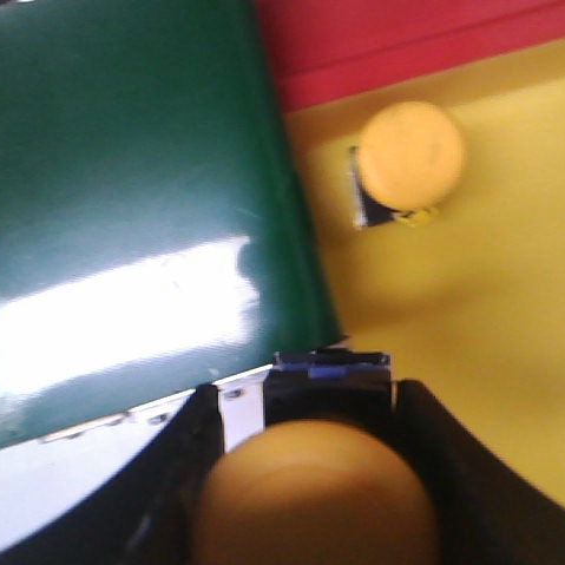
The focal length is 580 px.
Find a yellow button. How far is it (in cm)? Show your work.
Pixel: (412, 150)
Edges: (357, 156), (465, 156)
Span in pixels = 465 − 357 = 108 px
True span ≈ 3.8 cm
Distance from the camera = focal length × true span ÷ span in pixels = 580 × 3.8 ÷ 108 = 20.4 cm
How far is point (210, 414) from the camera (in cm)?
9.9
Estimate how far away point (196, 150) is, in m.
0.207
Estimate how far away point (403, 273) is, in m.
0.278
